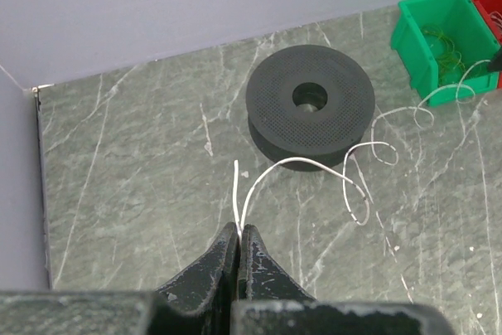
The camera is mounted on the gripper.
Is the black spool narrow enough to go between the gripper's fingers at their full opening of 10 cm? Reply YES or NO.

NO

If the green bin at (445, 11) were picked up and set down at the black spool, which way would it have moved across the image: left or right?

Left

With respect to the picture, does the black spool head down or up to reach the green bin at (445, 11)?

Up

